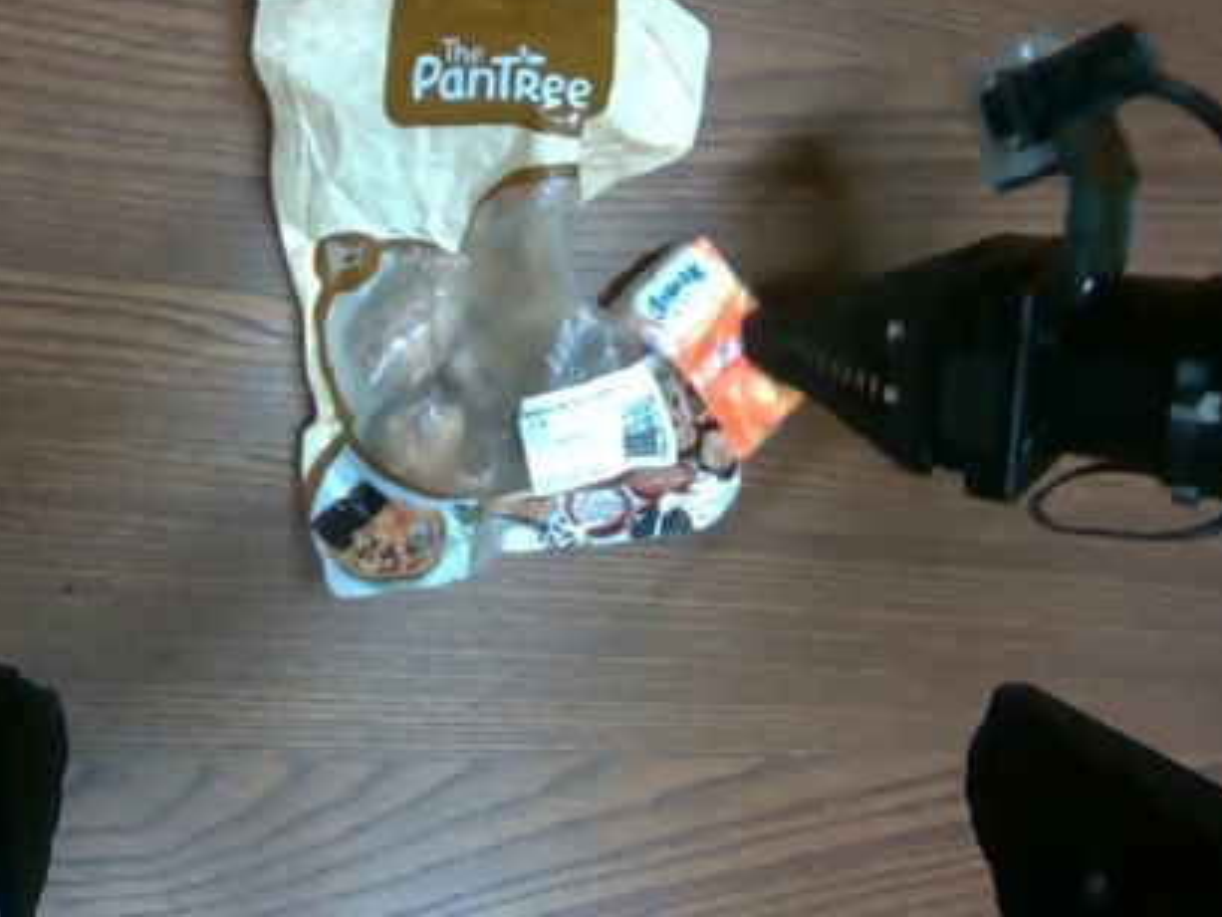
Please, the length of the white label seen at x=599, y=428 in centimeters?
about 4.9 centimetres
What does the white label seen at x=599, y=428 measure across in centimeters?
about 3.0 centimetres
